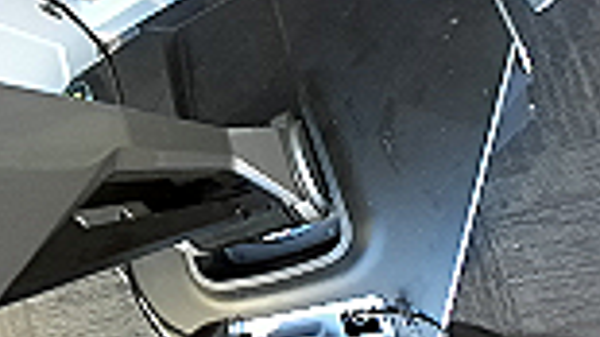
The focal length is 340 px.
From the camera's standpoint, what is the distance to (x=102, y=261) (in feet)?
0.467

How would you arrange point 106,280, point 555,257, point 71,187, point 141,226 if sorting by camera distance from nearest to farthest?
1. point 71,187
2. point 141,226
3. point 555,257
4. point 106,280

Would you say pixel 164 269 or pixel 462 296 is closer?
pixel 164 269

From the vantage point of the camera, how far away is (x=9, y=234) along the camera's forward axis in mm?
105

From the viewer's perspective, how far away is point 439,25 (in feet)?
1.300

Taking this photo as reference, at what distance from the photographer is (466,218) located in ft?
1.195

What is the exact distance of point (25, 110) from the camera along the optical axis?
12.0cm

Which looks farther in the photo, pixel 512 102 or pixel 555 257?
pixel 555 257

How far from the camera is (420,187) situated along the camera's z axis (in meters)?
0.383

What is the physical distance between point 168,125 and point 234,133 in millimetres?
79

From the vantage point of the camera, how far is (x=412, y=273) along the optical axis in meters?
0.375

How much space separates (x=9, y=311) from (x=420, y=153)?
1.263 metres

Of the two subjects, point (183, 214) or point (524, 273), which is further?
point (524, 273)

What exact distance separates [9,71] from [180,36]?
34.3 centimetres

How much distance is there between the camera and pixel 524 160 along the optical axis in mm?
628

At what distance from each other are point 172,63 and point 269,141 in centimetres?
31.2

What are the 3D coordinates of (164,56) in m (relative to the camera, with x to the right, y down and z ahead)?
(-0.213, -0.176, 0.521)

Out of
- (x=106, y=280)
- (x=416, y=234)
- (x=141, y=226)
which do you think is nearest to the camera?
(x=141, y=226)

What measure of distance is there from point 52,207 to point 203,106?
41.8cm

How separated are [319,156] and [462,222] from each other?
0.167 metres

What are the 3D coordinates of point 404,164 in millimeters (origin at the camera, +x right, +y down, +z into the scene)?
(118, -4, 391)

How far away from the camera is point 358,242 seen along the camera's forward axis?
0.396 metres

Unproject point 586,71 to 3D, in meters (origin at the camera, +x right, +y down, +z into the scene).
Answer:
(0.487, -0.165, 0.603)
